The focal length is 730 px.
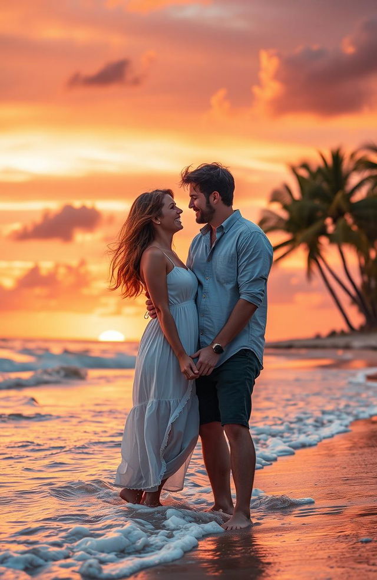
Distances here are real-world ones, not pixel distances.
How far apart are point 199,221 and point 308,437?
3195 mm

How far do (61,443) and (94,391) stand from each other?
188 inches

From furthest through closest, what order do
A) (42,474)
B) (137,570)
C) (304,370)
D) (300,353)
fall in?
(300,353) → (304,370) → (42,474) → (137,570)

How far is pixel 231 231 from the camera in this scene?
3963 millimetres

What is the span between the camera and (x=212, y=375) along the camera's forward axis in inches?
155

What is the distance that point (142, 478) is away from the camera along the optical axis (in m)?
4.00

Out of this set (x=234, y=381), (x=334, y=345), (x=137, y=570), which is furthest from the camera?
(x=334, y=345)

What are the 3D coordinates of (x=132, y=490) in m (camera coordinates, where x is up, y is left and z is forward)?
(-1.13, 0.32, 4.10)

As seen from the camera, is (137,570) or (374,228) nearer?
(137,570)

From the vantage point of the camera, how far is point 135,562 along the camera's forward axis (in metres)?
2.97

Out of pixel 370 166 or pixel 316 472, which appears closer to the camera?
pixel 316 472

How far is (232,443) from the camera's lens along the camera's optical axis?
3826mm

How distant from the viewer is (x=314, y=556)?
296cm

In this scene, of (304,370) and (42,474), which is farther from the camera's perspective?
(304,370)

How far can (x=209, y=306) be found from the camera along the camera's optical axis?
3.96 metres

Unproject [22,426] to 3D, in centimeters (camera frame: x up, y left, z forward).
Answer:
(-132, 161, 704)

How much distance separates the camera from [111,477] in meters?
4.87

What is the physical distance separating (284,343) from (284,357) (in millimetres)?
13186

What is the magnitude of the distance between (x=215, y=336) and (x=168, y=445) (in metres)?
0.67

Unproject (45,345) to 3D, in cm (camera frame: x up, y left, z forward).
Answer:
(-286, 737, 3741)

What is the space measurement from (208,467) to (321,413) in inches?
173

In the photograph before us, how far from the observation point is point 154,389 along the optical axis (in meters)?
3.99

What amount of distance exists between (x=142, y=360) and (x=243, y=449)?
74 cm
